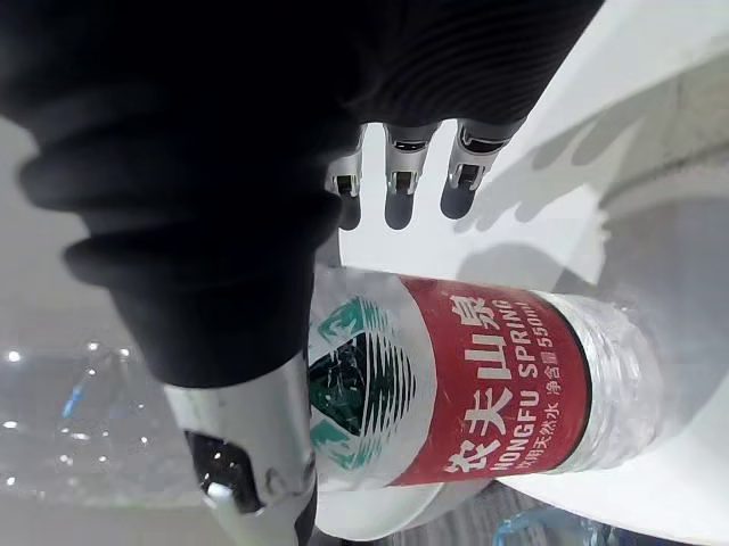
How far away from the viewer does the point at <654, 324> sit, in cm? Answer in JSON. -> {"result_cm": 12.2}
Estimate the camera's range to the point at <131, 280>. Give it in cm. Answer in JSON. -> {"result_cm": 5.0}
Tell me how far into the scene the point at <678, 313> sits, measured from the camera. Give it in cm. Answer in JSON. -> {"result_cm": 11.6}
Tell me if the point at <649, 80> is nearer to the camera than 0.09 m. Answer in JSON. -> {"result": false}
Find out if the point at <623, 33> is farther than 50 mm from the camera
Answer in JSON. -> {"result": true}
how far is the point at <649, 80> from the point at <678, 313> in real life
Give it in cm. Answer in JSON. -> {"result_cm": 8.0}
